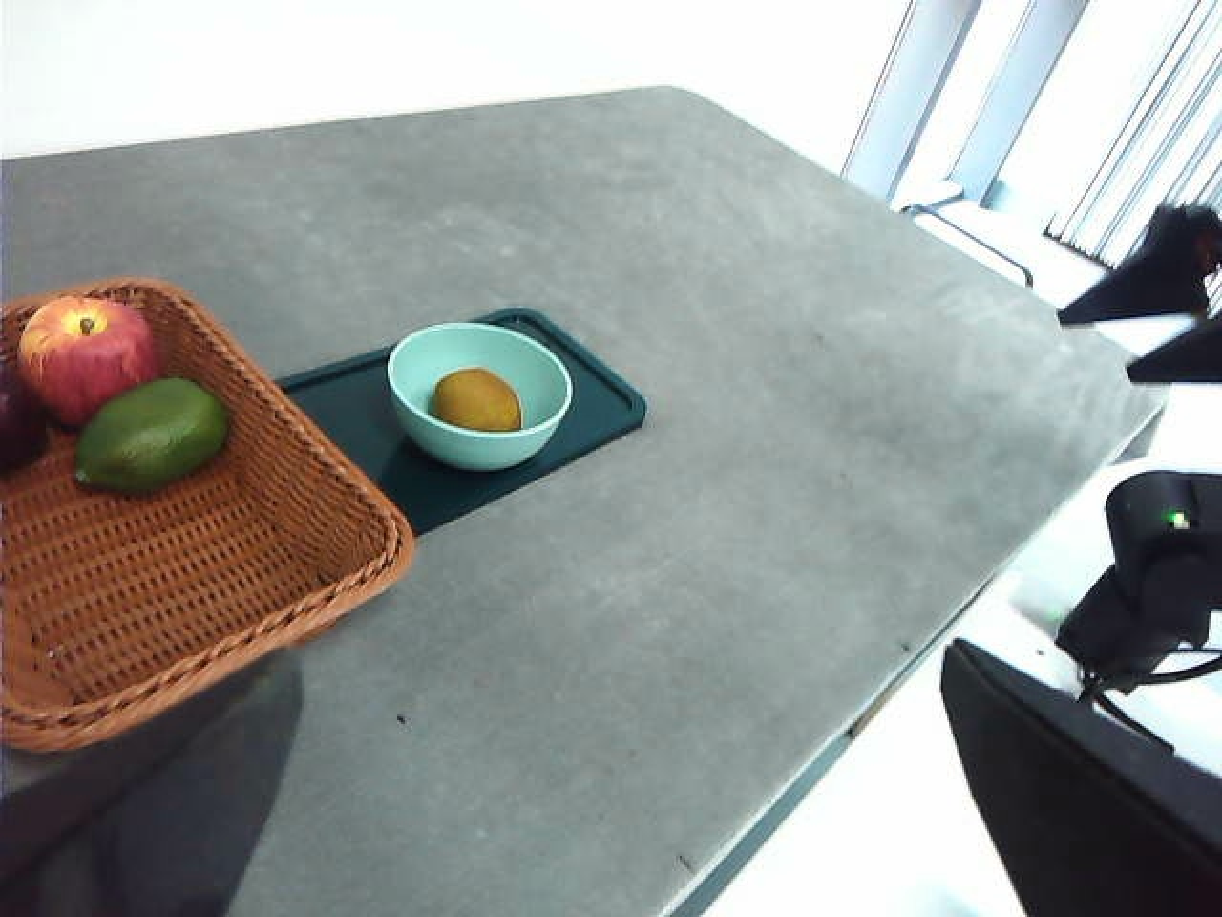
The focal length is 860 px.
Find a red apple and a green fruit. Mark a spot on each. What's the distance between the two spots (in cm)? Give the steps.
Red apple: pixel (86, 356), depth ≈ 47.5 cm
Green fruit: pixel (151, 432), depth ≈ 46.8 cm
Difference in the image plane ≈ 5.7 cm
Depth difference = 47.5 - 46.8 = 0.7 cm
Total distance = √(difference in the image plane² + depth difference²) = √(5.7² + 0.7²) = 5.7 cm
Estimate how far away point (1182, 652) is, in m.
0.54
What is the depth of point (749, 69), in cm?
142.2
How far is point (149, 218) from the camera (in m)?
0.71
